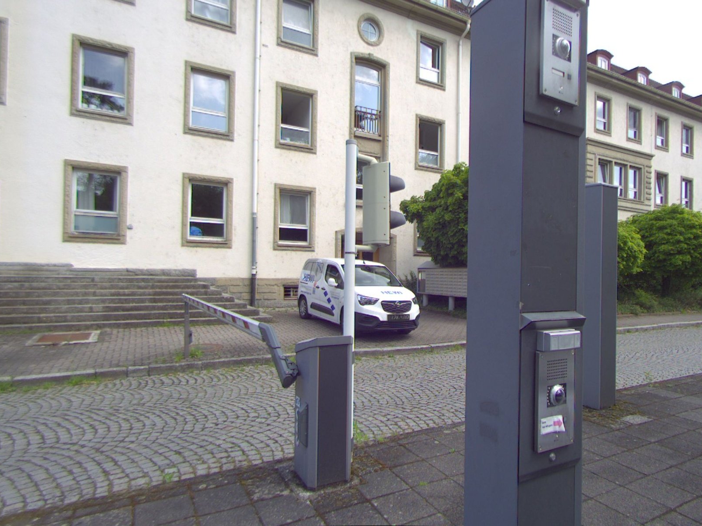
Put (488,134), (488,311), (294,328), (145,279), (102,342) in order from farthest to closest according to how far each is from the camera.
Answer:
(488,311) → (145,279) → (294,328) → (102,342) → (488,134)

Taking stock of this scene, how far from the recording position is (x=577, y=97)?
124cm

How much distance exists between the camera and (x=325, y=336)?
9.80 meters

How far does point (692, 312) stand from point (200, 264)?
1846 cm

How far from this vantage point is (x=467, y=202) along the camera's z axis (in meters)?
1.36

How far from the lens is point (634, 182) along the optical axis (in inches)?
983

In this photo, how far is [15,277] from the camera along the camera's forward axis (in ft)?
35.8

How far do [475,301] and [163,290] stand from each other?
9.98 meters

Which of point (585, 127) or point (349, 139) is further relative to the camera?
point (349, 139)

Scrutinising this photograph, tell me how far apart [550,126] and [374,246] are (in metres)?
2.00

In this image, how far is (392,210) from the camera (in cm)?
325

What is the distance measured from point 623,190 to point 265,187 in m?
20.9

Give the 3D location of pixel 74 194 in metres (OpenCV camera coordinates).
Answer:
(-8.27, -1.98, 13.63)

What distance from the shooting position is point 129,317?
10.6 meters

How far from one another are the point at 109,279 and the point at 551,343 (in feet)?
36.7

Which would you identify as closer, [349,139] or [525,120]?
[525,120]

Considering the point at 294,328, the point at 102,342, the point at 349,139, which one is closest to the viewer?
the point at 349,139

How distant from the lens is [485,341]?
10364 millimetres

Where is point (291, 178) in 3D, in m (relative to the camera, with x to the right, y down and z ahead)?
(-2.13, -2.91, 15.75)

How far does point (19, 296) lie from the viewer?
10225mm

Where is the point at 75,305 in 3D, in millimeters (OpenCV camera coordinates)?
(-6336, 952, 10445)

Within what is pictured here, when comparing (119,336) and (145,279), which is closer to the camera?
(119,336)

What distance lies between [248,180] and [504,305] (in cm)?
969
